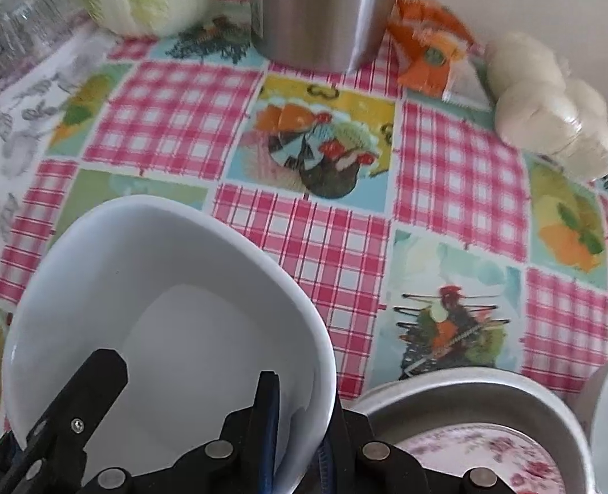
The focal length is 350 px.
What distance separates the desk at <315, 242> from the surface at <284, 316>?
13.0 cm

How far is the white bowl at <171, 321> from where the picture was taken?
14.1 cm

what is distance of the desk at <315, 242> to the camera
23.1 cm

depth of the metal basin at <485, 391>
15.3 cm

